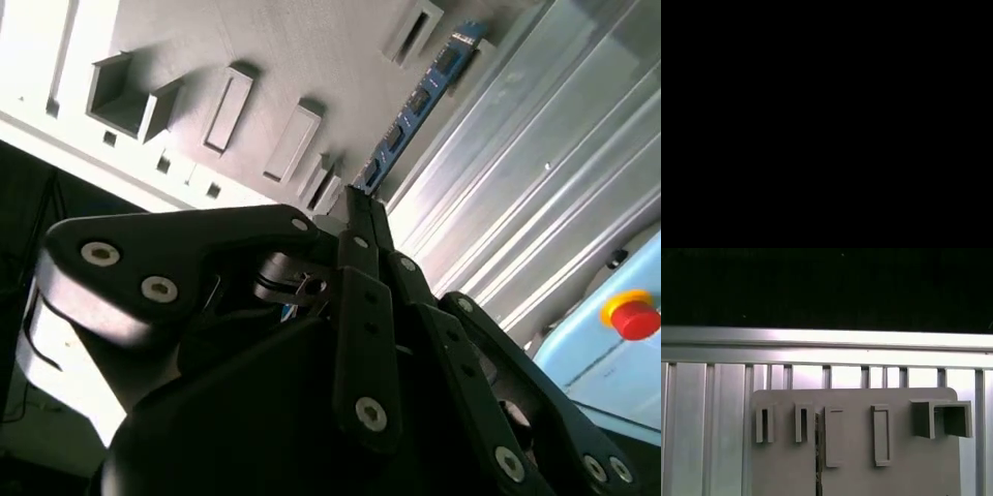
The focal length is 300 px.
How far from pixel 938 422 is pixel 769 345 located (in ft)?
0.615

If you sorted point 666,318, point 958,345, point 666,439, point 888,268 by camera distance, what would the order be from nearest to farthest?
point 666,439 → point 958,345 → point 666,318 → point 888,268

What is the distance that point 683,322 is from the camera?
105.7 centimetres

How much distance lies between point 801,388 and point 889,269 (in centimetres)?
98.3

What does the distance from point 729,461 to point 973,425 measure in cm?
25.2

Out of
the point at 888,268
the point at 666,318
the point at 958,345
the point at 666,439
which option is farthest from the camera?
the point at 888,268

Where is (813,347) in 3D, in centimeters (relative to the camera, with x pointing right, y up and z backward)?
(-1.4, 2.5, -30.7)

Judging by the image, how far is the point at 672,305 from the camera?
1055mm

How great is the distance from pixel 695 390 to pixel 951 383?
261mm

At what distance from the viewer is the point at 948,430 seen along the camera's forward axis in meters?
0.298

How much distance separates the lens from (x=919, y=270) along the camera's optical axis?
1.168m

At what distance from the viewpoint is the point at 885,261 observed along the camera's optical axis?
116.1cm

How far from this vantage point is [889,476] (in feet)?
0.959

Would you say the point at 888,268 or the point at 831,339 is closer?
the point at 831,339

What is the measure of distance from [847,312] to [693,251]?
61.3 centimetres

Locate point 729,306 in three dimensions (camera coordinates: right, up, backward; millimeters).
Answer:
(-356, 239, -1074)

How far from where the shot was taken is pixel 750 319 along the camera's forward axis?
42.42 inches

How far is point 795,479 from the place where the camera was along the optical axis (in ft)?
0.929

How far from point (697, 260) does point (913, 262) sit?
80.6 centimetres

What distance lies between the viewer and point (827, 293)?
1118 millimetres

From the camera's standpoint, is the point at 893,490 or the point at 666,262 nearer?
the point at 893,490

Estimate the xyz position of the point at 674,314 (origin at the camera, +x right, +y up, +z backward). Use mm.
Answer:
(-556, 211, -1053)
